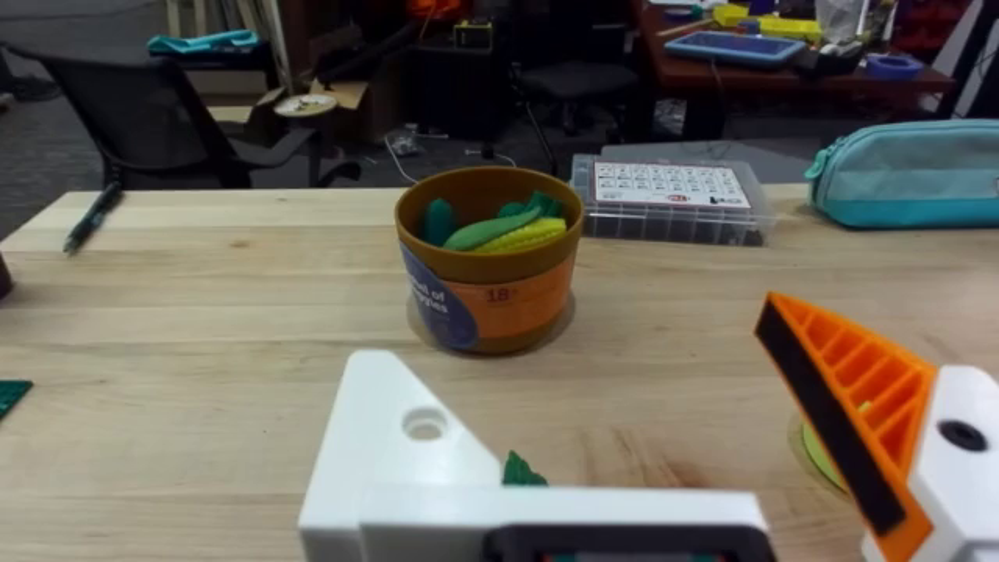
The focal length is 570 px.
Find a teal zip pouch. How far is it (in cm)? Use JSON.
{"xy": [907, 174], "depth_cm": 56.8}
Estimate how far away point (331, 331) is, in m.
0.458
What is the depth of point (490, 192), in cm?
47.8
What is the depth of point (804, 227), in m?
0.591
